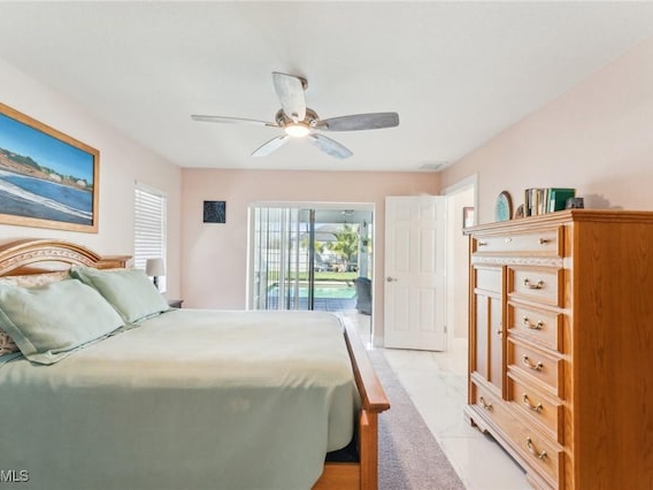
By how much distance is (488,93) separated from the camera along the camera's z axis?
2352 mm

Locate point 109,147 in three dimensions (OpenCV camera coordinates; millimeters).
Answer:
(-2032, -909, 2973)

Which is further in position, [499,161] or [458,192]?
[458,192]

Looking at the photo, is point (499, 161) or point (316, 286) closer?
point (499, 161)

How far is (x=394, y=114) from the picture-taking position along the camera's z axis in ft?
6.62

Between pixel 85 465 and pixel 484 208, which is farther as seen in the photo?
pixel 484 208

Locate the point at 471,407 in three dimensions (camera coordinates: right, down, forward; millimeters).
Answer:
(1121, 1259, 2538)

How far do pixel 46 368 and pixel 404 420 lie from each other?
7.74 feet

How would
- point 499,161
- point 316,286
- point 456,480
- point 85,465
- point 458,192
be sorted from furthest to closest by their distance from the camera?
1. point 316,286
2. point 458,192
3. point 499,161
4. point 456,480
5. point 85,465

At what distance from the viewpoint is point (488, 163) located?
3.39 meters

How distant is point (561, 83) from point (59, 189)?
362 centimetres

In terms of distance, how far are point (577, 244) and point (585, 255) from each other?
0.22 feet

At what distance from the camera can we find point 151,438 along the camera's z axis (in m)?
1.39

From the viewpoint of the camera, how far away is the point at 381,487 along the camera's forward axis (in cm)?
188

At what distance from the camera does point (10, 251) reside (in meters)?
1.89

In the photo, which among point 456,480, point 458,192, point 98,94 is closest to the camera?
point 456,480

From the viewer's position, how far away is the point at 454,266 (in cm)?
478

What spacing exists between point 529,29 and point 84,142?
3193 mm

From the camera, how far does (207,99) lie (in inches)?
94.9

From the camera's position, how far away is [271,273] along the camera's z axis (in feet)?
17.0

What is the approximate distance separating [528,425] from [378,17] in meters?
2.34

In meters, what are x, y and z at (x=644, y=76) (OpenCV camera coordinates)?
(1.69, -0.90, 1.77)

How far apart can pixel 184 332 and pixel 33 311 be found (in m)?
0.78
